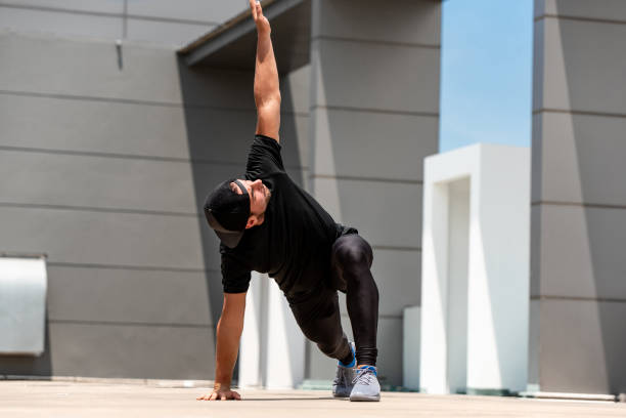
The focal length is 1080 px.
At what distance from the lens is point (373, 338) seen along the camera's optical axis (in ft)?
15.7

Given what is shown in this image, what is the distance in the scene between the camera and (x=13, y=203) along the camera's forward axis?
49.3 ft

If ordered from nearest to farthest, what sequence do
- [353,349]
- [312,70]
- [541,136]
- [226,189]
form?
1. [226,189]
2. [353,349]
3. [541,136]
4. [312,70]

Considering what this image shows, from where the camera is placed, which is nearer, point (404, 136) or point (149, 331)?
point (404, 136)

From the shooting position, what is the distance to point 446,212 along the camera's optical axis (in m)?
11.6

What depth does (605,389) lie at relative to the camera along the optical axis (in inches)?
352

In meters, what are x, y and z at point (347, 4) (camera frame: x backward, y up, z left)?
(-11.77, 2.22, -0.37)

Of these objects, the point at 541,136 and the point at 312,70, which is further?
the point at 312,70

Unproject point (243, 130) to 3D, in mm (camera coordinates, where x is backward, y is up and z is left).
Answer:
(-16031, 1161, 1024)

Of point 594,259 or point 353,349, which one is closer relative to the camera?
point 353,349

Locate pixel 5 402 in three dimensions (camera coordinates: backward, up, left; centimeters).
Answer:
(-429, -77, 122)

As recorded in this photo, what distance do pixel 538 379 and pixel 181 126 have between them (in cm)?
832

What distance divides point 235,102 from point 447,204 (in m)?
5.35

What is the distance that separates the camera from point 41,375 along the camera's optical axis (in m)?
14.8

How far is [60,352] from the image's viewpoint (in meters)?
15.0

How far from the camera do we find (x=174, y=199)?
1568cm

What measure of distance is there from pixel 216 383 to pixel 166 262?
10834 millimetres

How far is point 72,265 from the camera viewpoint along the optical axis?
15.2 m

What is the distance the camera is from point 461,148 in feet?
35.8

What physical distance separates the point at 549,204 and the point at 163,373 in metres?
7.93

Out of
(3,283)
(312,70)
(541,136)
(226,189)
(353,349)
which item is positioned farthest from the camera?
(3,283)

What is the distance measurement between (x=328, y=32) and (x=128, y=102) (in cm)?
481

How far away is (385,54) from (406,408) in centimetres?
817
